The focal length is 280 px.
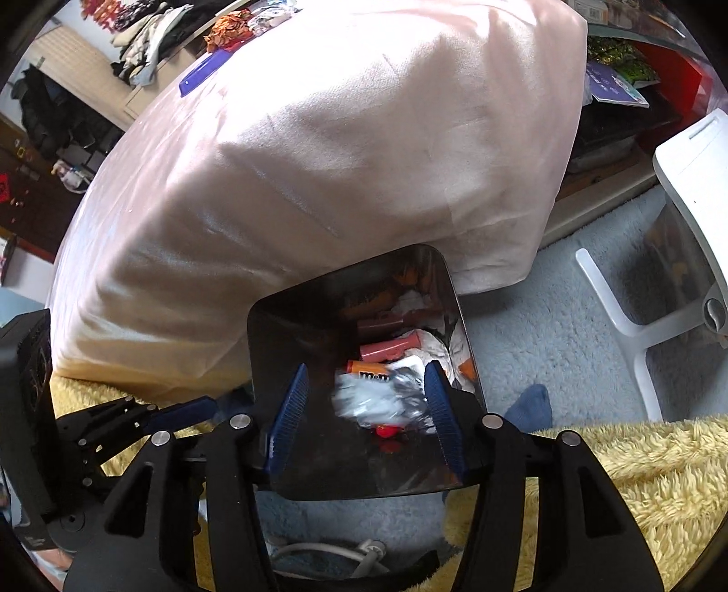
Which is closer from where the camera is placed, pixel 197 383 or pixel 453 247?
pixel 453 247

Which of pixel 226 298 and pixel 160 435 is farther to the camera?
pixel 226 298

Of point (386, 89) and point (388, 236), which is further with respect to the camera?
point (388, 236)

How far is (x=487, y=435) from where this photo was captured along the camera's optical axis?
2.72 inches

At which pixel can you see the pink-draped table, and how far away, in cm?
(319, 160), 12.1 cm

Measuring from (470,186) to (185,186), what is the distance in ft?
0.534

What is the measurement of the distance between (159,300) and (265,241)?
0.097 m

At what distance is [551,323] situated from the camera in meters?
0.369

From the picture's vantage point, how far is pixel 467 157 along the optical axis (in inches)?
5.35

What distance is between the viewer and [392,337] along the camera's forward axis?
1.432ft

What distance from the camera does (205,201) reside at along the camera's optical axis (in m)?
0.118

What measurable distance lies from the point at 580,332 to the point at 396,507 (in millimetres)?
413

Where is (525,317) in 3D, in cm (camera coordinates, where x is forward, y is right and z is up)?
(38.7, 25.6, -2.7)

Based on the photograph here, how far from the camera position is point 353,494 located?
191 millimetres

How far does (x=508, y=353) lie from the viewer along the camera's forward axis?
38.4 centimetres

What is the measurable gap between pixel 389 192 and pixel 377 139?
3.9 centimetres

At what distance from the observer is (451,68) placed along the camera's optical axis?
88mm

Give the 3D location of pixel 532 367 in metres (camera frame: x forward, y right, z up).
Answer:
(0.364, 0.259, -0.104)
